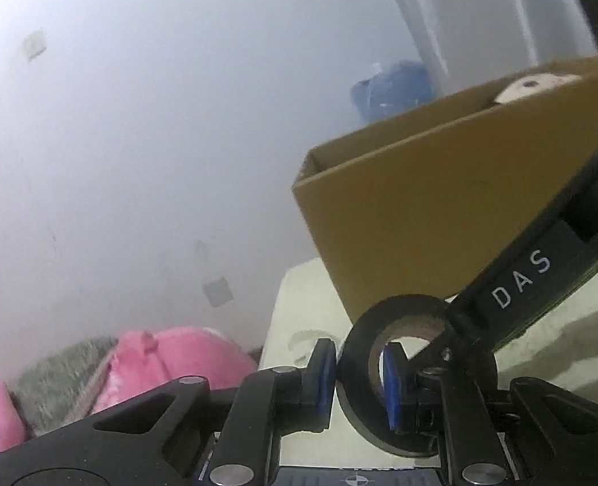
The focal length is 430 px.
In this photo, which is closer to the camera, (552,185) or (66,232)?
(552,185)

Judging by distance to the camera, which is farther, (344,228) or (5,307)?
(5,307)

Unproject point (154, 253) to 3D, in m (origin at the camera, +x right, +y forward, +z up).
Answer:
(-0.482, 1.362, -0.032)

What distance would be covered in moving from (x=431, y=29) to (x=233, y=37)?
2.075ft

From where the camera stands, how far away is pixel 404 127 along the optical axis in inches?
19.99

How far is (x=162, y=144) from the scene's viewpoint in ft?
4.183

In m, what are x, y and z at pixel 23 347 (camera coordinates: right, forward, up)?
(-1.121, 1.409, -0.399)

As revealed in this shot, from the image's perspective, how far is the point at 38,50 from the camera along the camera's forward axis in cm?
117.1

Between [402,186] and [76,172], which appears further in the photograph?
[76,172]

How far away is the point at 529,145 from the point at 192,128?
45.97 inches

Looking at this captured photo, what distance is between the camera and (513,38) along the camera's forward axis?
0.574 metres

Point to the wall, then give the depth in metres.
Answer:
[130, 103], 1.238 metres

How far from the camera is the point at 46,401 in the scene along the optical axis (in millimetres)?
500

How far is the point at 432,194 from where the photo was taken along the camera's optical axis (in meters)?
0.260

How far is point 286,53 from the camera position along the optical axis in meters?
1.208

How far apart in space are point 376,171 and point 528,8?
50.9 cm

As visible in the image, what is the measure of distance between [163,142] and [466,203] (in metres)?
1.183

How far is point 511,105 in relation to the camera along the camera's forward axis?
0.239m
